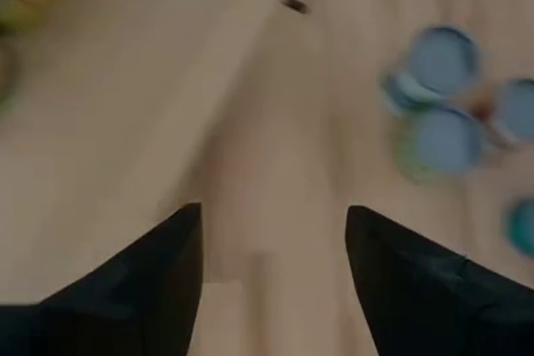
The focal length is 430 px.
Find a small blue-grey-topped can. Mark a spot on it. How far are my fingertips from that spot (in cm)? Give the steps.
Where the fingertips would meet: at (284, 228), depth ≈ 11.0 cm
Small blue-grey-topped can: at (437, 71), depth ≈ 37.7 cm
Forward = object depth − fingertip depth = 37.7 − 11.0 = 26.7 cm
Right of the fingertips ≈ 16.0 cm
Down from the fingertips ≈ -9.2 cm
Straight-line distance = √(forward² + right² + down²) = √(26.7² + 16.0² + (-9.2)²) = 32.5 cm
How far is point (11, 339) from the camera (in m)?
0.034
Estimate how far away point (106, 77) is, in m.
0.295
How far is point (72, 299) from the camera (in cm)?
6.0
